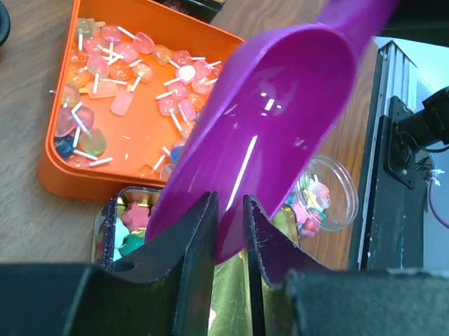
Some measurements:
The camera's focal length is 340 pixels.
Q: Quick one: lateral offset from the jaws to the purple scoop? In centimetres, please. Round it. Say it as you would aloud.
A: Two centimetres right
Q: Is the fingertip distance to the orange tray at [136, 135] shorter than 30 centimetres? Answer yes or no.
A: Yes
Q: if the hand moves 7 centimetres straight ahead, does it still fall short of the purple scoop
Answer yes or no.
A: No
